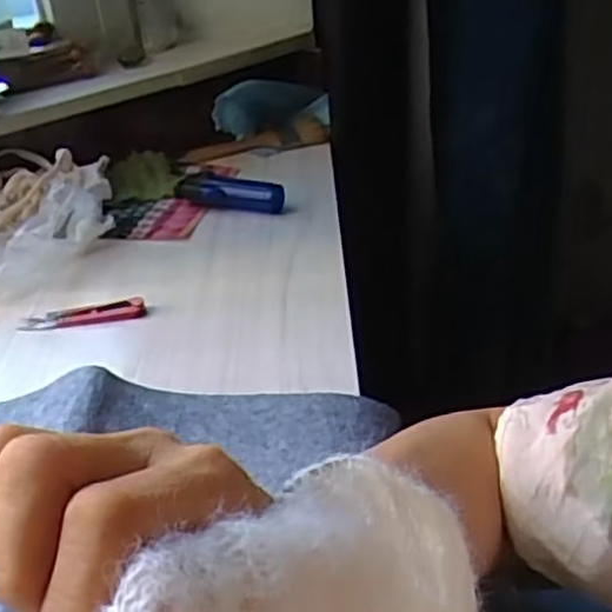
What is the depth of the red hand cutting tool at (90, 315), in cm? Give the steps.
Opposite edges: (18, 328), (146, 306)
True span across the line of sight ~ 10.5 cm
Apparent span = sqrt((146 - 18)**2 + (328 - 306)**2) = 130 px
Focal length ~ 800 px
Depth = focal length * true span / apparent span = 800 * 10.5 / 130 = 64.6 cm
